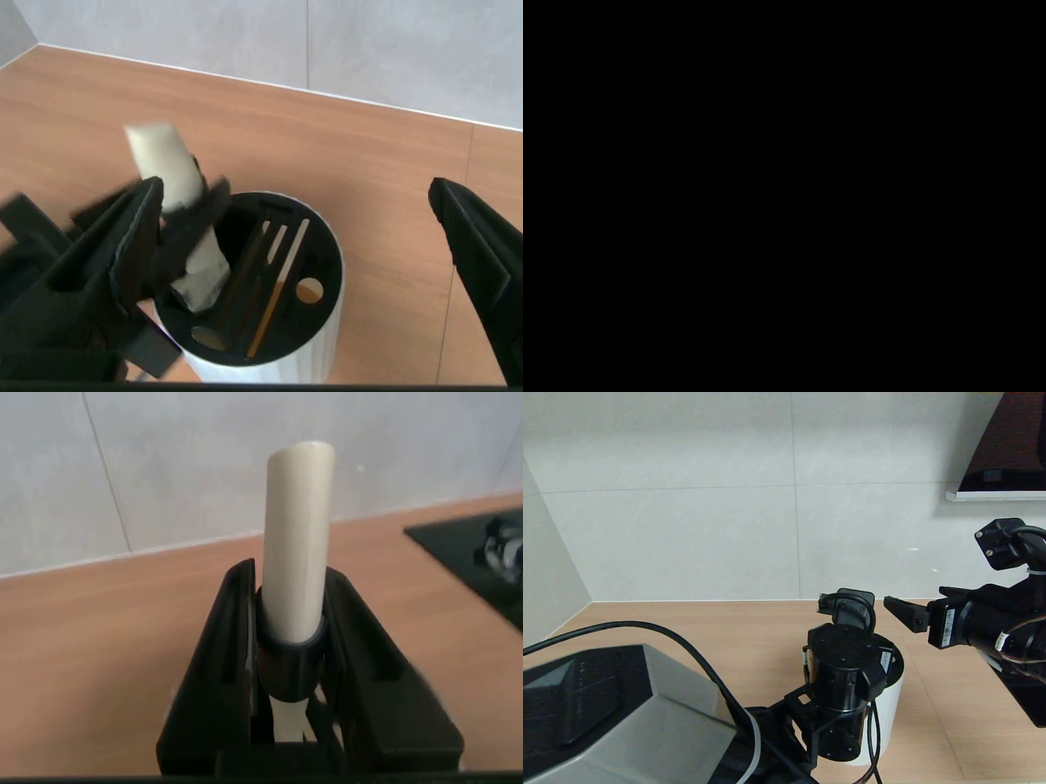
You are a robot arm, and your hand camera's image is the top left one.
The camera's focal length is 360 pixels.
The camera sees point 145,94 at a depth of 83.2 centimeters.
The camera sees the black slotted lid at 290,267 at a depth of 27.9 centimeters.
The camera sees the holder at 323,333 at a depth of 25.7 centimeters.
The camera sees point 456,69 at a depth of 56.6 centimeters.
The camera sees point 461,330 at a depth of 42.7 centimeters.
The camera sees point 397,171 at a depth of 60.7 centimeters.
